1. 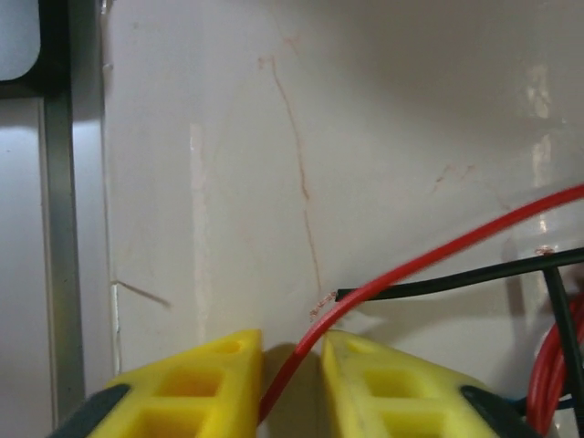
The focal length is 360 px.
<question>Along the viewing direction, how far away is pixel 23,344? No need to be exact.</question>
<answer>0.10 meters</answer>
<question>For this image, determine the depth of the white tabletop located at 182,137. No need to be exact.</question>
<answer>0.10 meters</answer>
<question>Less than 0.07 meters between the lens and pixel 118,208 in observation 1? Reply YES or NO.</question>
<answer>NO</answer>
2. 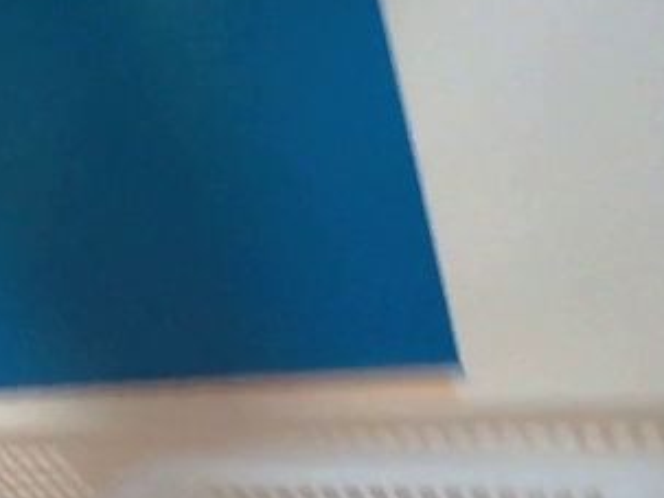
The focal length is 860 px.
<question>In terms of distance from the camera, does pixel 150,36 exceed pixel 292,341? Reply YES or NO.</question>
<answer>NO</answer>
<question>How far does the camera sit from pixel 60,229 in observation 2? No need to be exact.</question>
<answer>0.32 meters</answer>
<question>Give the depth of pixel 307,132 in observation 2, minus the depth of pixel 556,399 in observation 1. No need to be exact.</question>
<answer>0.20 meters</answer>
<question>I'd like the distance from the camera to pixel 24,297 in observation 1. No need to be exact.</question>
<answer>0.10 meters</answer>
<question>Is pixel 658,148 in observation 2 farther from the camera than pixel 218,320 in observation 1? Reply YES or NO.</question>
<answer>YES</answer>
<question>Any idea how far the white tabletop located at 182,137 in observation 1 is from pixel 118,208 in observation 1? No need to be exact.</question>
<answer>0.03 meters</answer>
